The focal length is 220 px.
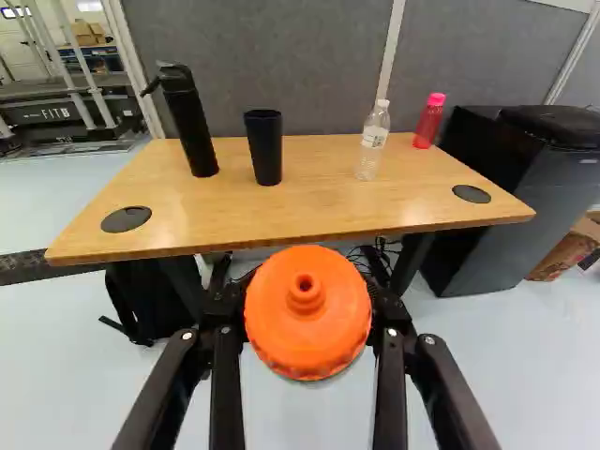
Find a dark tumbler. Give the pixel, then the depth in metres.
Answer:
(263, 148), 0.526 metres

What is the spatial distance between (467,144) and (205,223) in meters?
1.038

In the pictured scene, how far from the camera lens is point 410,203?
55.0 cm

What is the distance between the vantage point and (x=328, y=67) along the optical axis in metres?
0.800

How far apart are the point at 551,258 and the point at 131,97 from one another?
357.0cm

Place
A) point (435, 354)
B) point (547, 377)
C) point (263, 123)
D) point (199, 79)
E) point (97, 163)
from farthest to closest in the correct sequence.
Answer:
point (97, 163) → point (547, 377) → point (199, 79) → point (263, 123) → point (435, 354)

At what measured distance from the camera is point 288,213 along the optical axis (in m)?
0.508

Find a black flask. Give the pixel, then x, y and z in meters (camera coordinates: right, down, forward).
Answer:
(187, 120), at (-0.283, -0.269, 0.523)

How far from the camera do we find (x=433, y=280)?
1153 mm

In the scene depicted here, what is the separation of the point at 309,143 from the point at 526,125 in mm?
721

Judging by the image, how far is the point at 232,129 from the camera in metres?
0.877

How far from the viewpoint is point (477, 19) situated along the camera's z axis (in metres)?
0.766

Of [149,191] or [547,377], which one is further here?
[547,377]

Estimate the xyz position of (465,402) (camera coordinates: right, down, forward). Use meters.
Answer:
(0.064, 0.068, 0.088)

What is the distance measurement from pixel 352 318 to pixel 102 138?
11.451ft

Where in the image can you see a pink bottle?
(429, 120)

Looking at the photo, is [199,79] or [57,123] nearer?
[199,79]

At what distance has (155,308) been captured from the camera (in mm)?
886

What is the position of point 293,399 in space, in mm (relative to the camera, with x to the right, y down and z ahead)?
(-52, 624, 833)

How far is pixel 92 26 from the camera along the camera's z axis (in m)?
3.855

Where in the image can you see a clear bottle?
(373,140)
